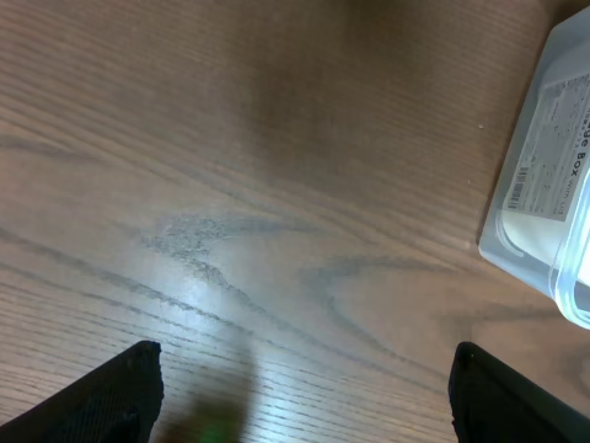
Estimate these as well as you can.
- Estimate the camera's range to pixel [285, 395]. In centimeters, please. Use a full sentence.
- Pixel [285, 395] appears at a camera distance of 28.2 cm.
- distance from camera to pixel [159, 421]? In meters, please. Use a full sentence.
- In this image, the depth of pixel [159, 421] is roughly 0.277 m.
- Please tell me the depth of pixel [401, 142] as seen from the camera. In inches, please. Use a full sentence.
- From where the picture was taken, pixel [401, 142] is about 10.3 in away.
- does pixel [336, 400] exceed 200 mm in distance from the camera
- Yes.
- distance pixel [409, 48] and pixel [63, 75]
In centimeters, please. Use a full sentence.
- From pixel [409, 48] to pixel [63, 75] it is 21.3 cm.
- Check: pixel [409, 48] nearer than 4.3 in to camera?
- No.
